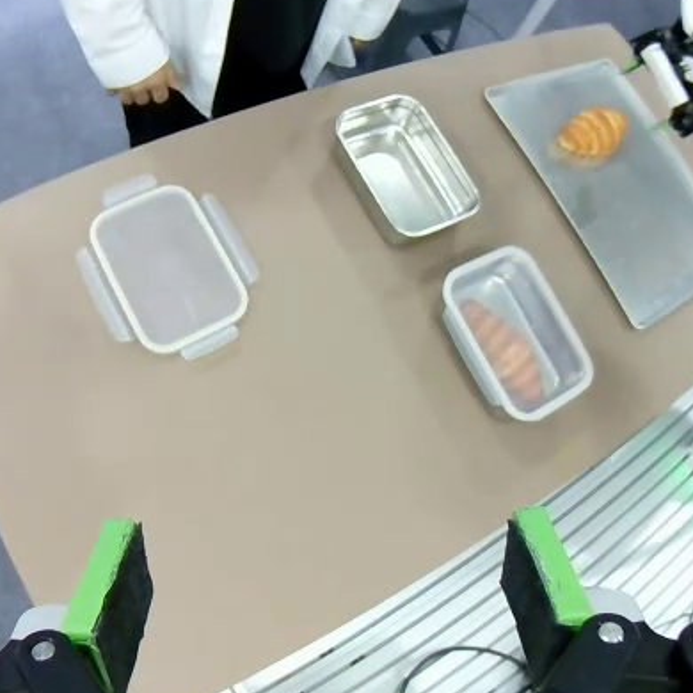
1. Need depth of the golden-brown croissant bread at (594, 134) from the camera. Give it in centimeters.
The depth is 85.2 cm.
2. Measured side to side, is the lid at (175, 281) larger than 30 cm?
no
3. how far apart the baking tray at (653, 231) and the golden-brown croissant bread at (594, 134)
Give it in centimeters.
~17.1 cm
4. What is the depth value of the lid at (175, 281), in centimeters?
It's about 69.7 cm away.
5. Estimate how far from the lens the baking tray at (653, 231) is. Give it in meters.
About 0.872 m.
